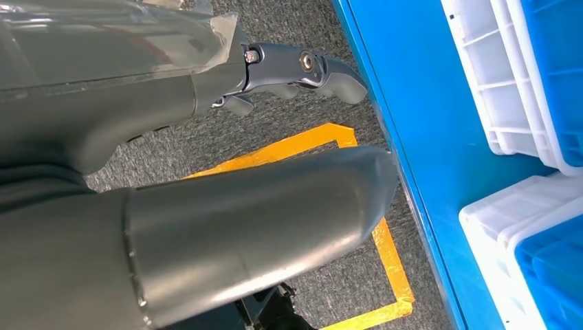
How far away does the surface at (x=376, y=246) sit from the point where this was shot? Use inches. From the viewpoint of this photo, the surface at (x=376, y=246) is 25.8 in away.
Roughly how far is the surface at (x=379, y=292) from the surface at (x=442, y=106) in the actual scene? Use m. A string stretched from the surface at (x=379, y=292) to the surface at (x=442, y=106) would measure 0.449 m.
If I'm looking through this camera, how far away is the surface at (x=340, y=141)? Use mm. The estimated depth of the surface at (x=340, y=141) from the camera is 631 mm.
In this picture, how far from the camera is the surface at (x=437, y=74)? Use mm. In this image, the depth of the surface at (x=437, y=74) is roughly 411 mm.
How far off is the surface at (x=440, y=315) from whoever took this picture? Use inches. Along the camera's viewing axis, the surface at (x=440, y=315) is 27.2 in out.
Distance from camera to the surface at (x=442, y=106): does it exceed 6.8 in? yes
